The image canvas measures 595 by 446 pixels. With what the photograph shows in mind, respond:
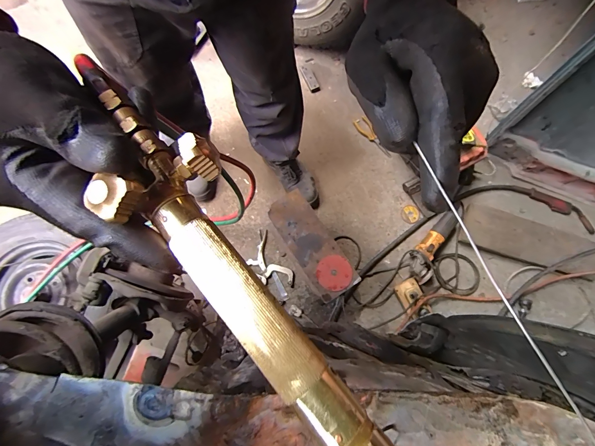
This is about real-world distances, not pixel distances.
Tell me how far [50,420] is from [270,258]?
1003mm

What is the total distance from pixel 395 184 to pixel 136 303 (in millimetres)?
966

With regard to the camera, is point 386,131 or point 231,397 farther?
point 386,131

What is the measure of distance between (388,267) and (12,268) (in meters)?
1.305

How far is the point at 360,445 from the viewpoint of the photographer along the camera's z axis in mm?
131

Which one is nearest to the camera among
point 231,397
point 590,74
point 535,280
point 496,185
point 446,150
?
point 231,397

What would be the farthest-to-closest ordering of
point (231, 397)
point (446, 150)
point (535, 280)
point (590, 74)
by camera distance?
point (535, 280) > point (590, 74) > point (446, 150) > point (231, 397)

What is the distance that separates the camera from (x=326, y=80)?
50.52 inches

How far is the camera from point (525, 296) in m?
1.136

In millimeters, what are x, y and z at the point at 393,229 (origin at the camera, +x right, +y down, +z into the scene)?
(364, 26, 1162)

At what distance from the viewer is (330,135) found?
1.239 m

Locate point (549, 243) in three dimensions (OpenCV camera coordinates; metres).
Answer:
(0.972, 0.081, 1.188)

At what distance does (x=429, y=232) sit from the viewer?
1112mm

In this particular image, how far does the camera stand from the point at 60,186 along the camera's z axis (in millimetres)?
157

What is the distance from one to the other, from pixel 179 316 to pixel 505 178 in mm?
1269

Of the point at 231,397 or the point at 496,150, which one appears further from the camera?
the point at 496,150

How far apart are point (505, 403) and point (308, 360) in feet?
0.490

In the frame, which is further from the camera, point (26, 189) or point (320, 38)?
point (320, 38)

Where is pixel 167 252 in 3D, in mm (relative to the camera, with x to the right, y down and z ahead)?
(-70, 16, 165)

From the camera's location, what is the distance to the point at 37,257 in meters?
1.058

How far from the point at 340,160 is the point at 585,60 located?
2.419 feet

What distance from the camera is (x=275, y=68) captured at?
0.652 metres

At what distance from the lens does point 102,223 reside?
156 millimetres
